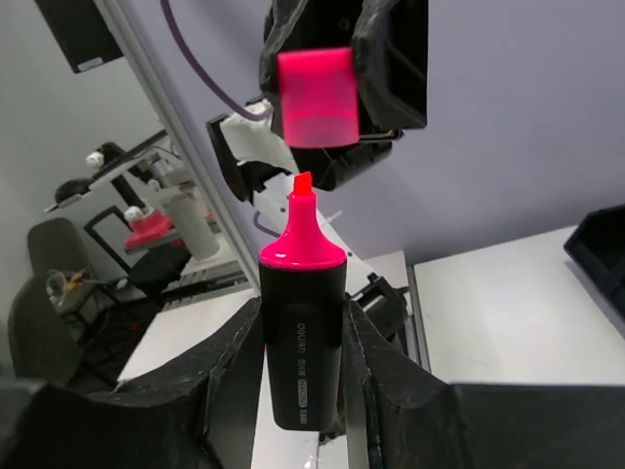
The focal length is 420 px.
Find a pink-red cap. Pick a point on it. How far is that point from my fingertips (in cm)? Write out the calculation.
Where the fingertips would meet: pixel (303, 310), depth ≈ 14.9 cm
Pink-red cap: pixel (318, 91), depth ≈ 13.9 cm
Ahead = object depth - fingertip depth = 13.9 - 14.9 = -1.0 cm
Right of the fingertips ≈ 0.5 cm
Down from the fingertips ≈ -7.3 cm
Total distance = √(ahead² + right² + down²) = √((-1.0)² + 0.5² + (-7.3)²) = 7.4 cm
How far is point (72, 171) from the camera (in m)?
2.310
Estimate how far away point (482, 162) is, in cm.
74.0
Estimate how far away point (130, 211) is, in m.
1.379
